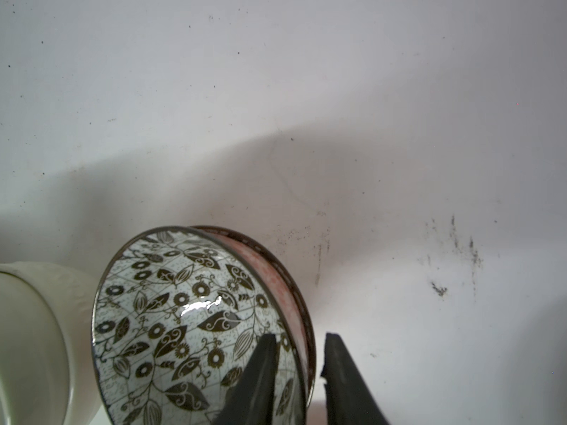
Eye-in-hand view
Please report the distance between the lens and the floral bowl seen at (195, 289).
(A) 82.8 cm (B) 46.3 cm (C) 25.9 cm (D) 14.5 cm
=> D
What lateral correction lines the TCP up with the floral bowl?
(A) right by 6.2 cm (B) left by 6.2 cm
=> B
